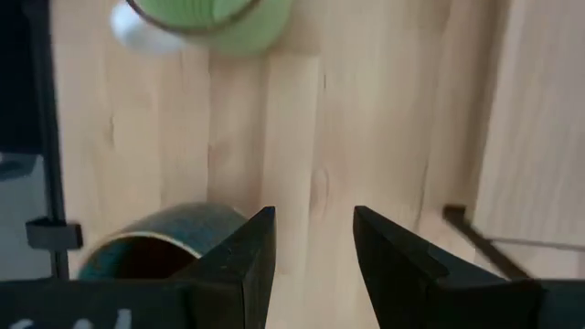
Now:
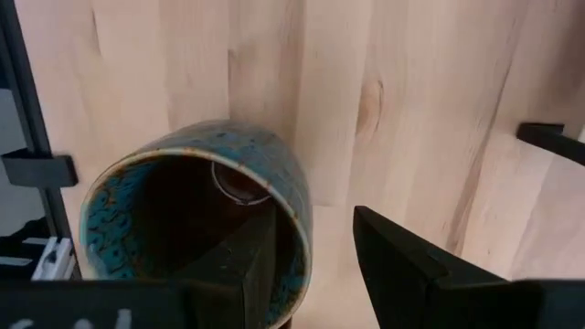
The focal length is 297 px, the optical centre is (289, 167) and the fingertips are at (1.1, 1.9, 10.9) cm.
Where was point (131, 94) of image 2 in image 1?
[133, 177]
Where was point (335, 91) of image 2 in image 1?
[291, 179]
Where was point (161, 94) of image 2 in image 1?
[155, 179]
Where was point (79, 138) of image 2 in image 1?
[89, 210]
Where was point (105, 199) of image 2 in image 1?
[93, 265]
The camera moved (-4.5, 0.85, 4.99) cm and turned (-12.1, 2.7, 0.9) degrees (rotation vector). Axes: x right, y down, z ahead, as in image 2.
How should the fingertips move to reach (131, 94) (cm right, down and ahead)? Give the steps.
Same point in image 1: (133, 177)
Lens distortion: small
With the camera's turn undone = (133, 177) rotated by (12.1, -2.7, -0.9) degrees = (112, 116)
Shift in y = 116 - 94 = 22 px
Pixels from centre = 116 - 167 = -51 px
Depth = (focal length * move down - pixels from centre * move ahead) / shift = (297 * 0.85 - (-51) * 4.99) / 22 = (252.45 - (-254.49)) / 22 = 506.94 / 22 = 23.0 cm
Right of the camera ≈ -12.4 cm
Down from the camera ≈ -5.7 cm
Offset = (right, down, depth) - fingertips = (-12.4, -5.7, 23.0) - (1.1, 1.9, 10.9) = (-13.5, -7.6, 12.1) cm
Would the fingertips close on that exact spot? no
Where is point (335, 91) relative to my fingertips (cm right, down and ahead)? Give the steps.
Same point in image 1: (291, 179)
Lens distortion: small
With the camera's turn undone = (291, 179) rotated by (12.1, -2.7, -0.9) degrees = (277, 116)
Shift in x = 277 - 335 = -58 px
Pixels from centre = 277 - 289 = -12 px
Depth = (focal length * move right - pixels from centre * move ahead) / shift = (297 * (-4.5) - (-12) * 4.99) / (-58) = (-1336.5 - (-59.88)) / (-58) = -1276.62 / (-58) = 22.0 cm
Right of the camera = (x - centre x) * depth / focal length = (335 - 289) * 22.0 / 297 = 3.4 cm
Down from the camera = (y - centre y) * depth / focal length = (91 - 167) * 22.0 / 297 = -5.6 cm
Offset = (right, down, depth) - fingertips = (3.4, -5.6, 22.0) - (1.1, 1.9, 10.9) = (2.3, -7.5, 11.1) cm
Would the fingertips close on that exact spot? no
